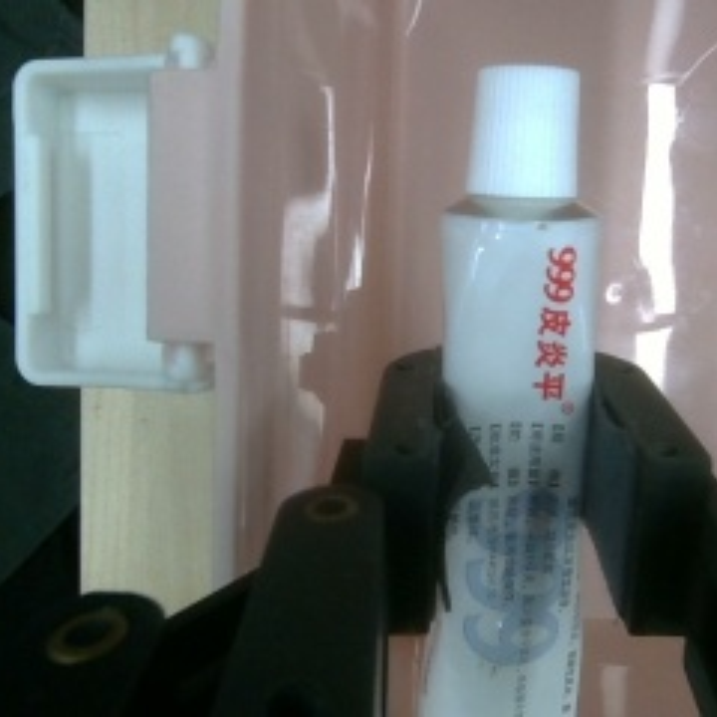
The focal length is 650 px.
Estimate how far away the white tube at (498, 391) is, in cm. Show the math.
True span ~ 2.0 cm
Edges: (447, 389), (590, 396)
Span in pixels = sqrt((590 - 447)**2 + (396 - 389)**2) = 143 px
Distance = focal length * true span / span in pixels = 650 * 2.0 / 143 = 9.1 cm
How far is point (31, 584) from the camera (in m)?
0.309
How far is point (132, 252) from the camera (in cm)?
9.3
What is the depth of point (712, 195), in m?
0.193
